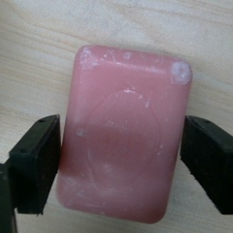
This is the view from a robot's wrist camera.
Q1. Does the pink soap bar located at (123, 133) fit in 10 cm of space side to side?
A1. Yes.

Q2. Give me the longest visible dimension of the pink soap bar located at (123, 133). Give it in cm.
A2. 6.7

Q3. distance camera the pink soap bar located at (123, 133)
Give it in cm.
A3. 8.3

